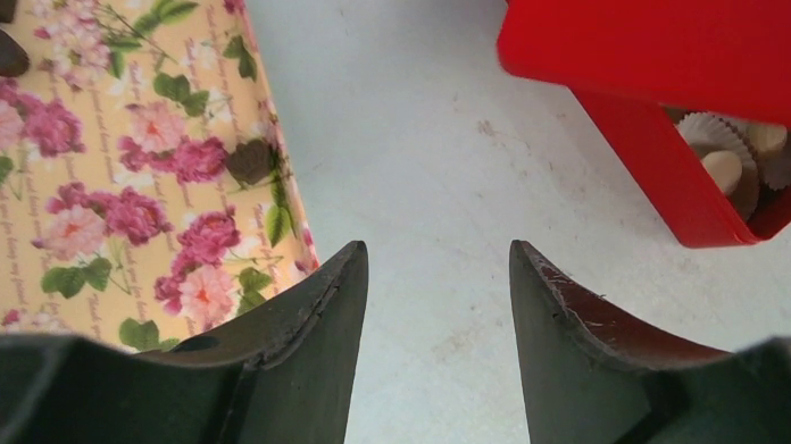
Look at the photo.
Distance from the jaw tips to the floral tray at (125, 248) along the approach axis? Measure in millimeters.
76 mm.
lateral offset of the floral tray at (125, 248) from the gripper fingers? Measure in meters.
Left by 0.186 m.
